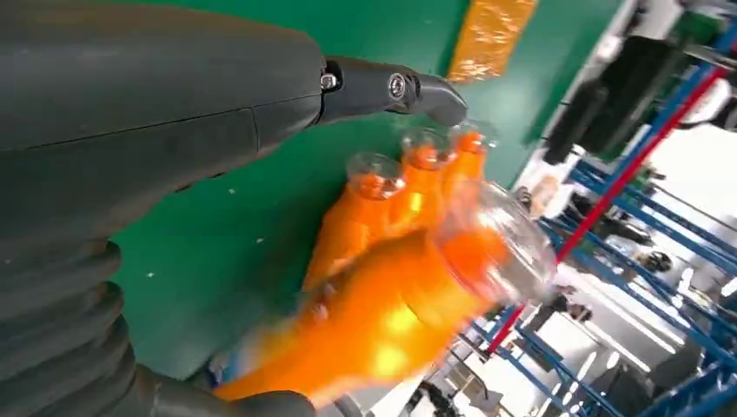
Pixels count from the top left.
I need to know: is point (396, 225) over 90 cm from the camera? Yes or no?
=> no
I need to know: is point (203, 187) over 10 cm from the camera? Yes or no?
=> yes
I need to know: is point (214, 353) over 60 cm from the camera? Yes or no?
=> no
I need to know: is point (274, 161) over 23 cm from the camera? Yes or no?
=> yes
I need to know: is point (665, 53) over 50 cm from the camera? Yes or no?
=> yes
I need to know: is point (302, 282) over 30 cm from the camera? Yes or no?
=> yes
